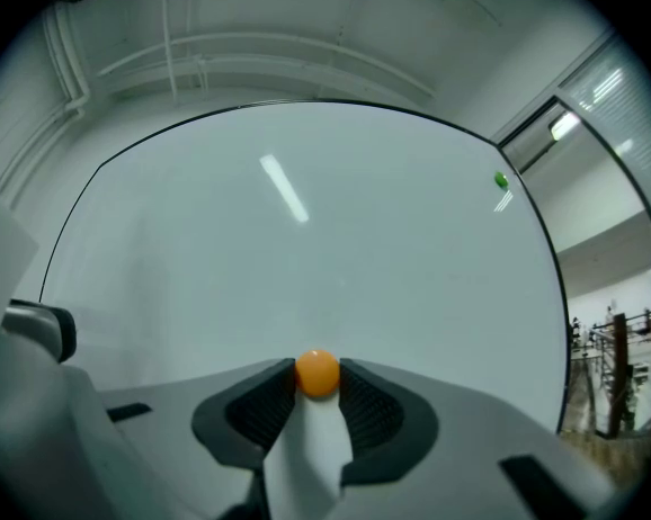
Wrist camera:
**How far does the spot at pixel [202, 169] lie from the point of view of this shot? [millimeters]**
176 millimetres.

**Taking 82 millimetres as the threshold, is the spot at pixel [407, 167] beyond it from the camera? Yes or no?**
Yes.

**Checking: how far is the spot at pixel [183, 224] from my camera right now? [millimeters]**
141 millimetres.

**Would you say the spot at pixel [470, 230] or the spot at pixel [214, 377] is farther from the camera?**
The spot at pixel [470, 230].

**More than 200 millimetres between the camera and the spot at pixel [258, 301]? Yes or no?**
No.

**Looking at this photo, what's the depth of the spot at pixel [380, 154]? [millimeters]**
188 millimetres.

